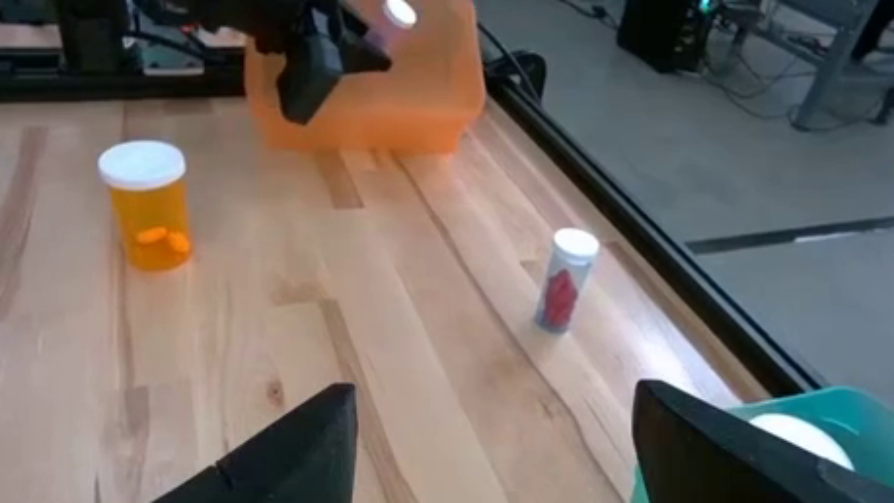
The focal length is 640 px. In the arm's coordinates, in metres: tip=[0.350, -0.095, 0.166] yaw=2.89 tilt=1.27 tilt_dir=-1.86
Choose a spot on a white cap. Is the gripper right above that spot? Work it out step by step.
White cap: pixel (139, 164)
Spot straight below the gripper: below the picture
Error right in the picture ≈ -0.176 m
Error up in the picture ≈ 0.253 m
Picture right, in the arm's axes = (cos(yaw), sin(yaw)) = (cos(2.89), sin(2.89)) = (-0.969, 0.249)
Picture up, in the arm's axes = (-sin(yaw), cos(yaw)) = (-0.249, -0.969)
Move = error right × picture right + error up × picture up = -0.176 × (-0.969, 0.249) + 0.253 × (-0.249, -0.969) = (0.108, -0.289) m
New position = tip + move = (0.350, -0.095) + (0.108, -0.289) = (0.458, -0.384) m
Distance to move = √(0.108² + (-0.289)²) = 0.309 m
Lined up (within 0.02 m)? 0.309 ≥ 0.02, so no
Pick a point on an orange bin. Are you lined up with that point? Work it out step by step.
Orange bin: pixel (404, 108)
Spot straight below the gripper: below the picture
Error right in the picture ≈ -0.035 m
Error up in the picture ≈ 0.415 m
Picture right, in the arm's axes = (cos(yaw), sin(yaw)) = (cos(2.89), sin(2.89)) = (-0.969, 0.249)
Picture up, in the arm's axes = (-sin(yaw), cos(yaw)) = (-0.249, -0.969)
Move = error right × picture right + error up × picture up = -0.035 × (-0.969, 0.249) + 0.415 × (-0.249, -0.969) = (-0.069, -0.411) m
New position = tip + move = (0.350, -0.095) + (-0.069, -0.411) = (0.281, -0.506) m
Distance to move = √((-0.069)² + (-0.411)²) = 0.417 m
Lined up (within 0.02 m)? 0.417 ≥ 0.02, so no
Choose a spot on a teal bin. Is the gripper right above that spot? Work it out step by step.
Teal bin: pixel (893, 459)
Spot straight below the gripper: below the picture
Error right in the picture ≈ 0.199 m
Error up in the picture ≈ 0.102 m
Picture right, in the arm's axes = (cos(yaw), sin(yaw)) = (cos(2.89), sin(2.89)) = (-0.969, 0.249)
Picture up, in the arm's axes = (-sin(yaw), cos(yaw)) = (-0.249, -0.969)
Move = error right × picture right + error up × picture up = 0.199 × (-0.969, 0.249) + 0.102 × (-0.249, -0.969) = (-0.218, -0.049) m
New position = tip + move = (0.350, -0.095) + (-0.218, -0.049) = (0.132, -0.144) m
Distance to move = √((-0.218)² + (-0.049)²) = 0.223 m
Lined up (within 0.02 m)? 0.223 ≥ 0.02, so no
